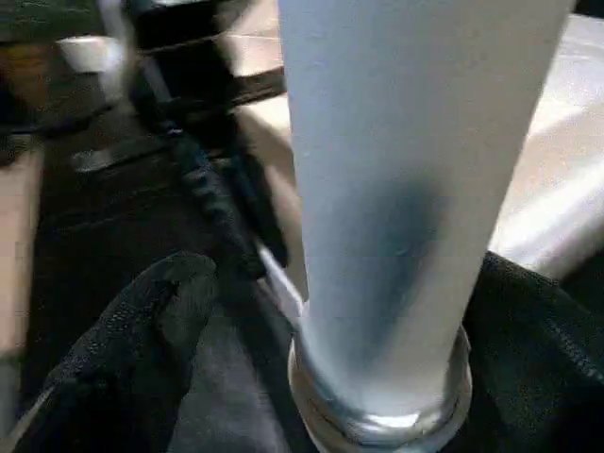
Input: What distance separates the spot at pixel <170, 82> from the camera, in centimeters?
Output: The spot at pixel <170, 82> has a depth from the camera of 19.1 centimeters.
